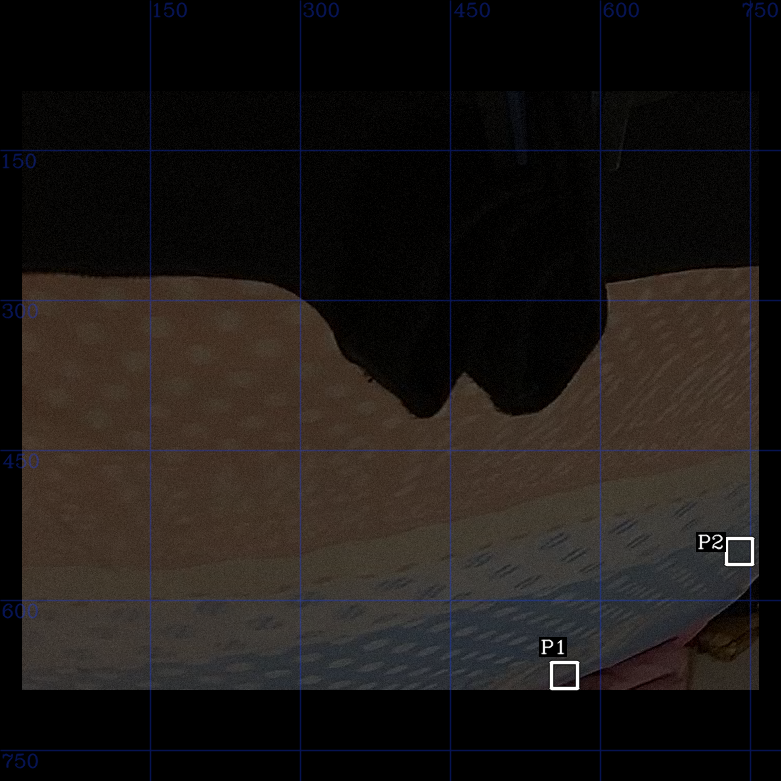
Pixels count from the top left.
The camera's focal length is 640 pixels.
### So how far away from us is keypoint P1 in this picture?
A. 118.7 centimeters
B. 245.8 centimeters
A. 118.7 centimeters

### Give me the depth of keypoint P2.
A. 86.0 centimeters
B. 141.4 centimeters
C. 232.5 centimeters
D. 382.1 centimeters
A. 86.0 centimeters

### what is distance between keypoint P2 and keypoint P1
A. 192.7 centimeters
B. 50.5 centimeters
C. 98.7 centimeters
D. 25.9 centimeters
B. 50.5 centimeters

